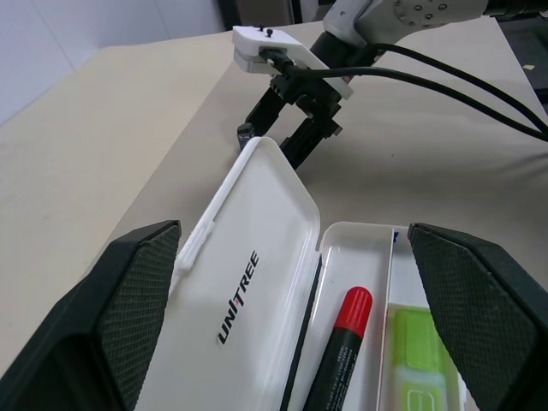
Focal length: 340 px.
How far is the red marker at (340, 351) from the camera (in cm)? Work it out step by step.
True span ≈ 1.7 cm
Opposite edges: (326, 346), (356, 357)
Apparent span = sqrt((356 - 326)^2 + (357 - 346)^2) = 32 px
Distance from the camera = focal length * true span / apparent span = 340 * 1.7 / 32 = 18.1 cm
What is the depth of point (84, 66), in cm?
68.6
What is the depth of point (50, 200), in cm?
37.7
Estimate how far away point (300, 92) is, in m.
0.272
